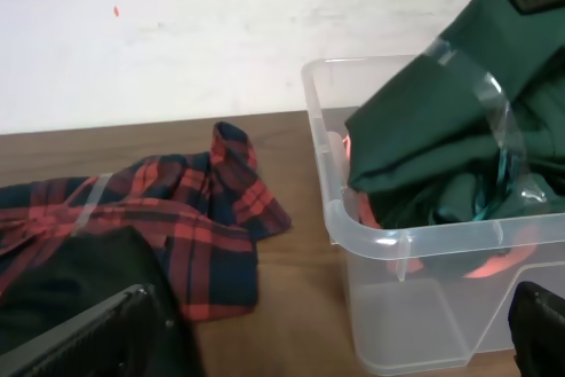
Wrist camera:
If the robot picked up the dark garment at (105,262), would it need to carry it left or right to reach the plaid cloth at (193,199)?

right

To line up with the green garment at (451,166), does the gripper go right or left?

right

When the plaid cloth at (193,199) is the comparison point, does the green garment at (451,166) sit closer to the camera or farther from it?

closer

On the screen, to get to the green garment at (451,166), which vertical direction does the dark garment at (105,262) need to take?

up

